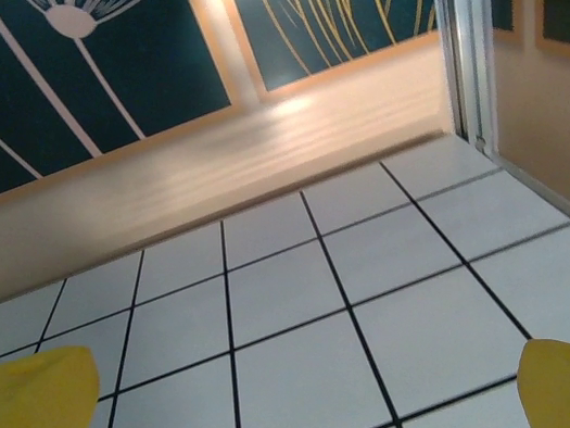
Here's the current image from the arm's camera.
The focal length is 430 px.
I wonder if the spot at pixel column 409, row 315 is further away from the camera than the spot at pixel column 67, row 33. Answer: no
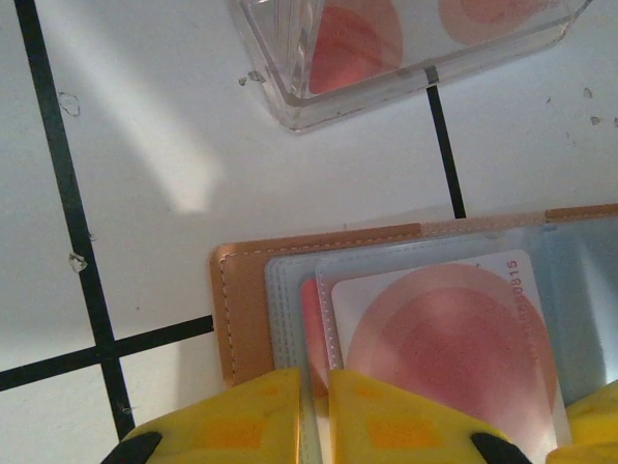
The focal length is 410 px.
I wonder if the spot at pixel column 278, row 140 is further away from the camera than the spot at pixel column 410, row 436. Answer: yes
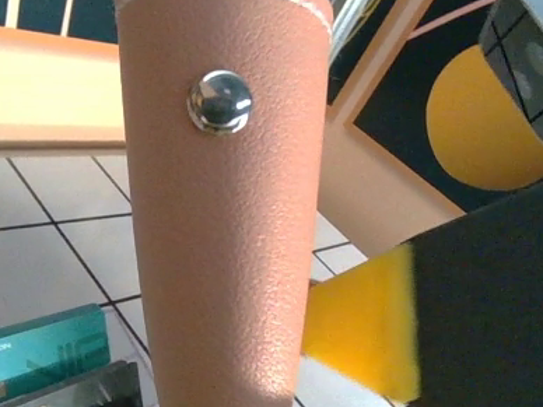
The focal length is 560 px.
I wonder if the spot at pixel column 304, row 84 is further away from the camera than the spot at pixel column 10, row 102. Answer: no
